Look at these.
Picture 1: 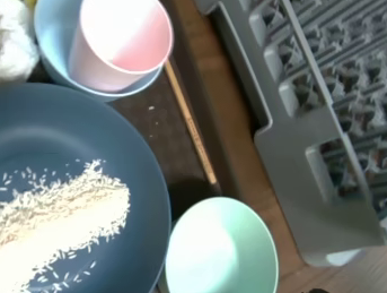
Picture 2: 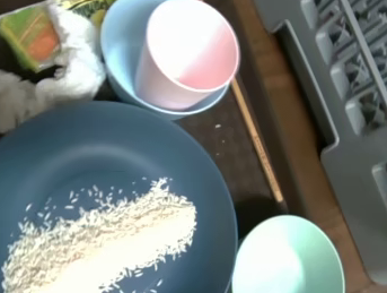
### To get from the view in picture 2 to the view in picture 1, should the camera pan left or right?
Right.

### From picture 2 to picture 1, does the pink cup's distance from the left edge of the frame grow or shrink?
Shrink.

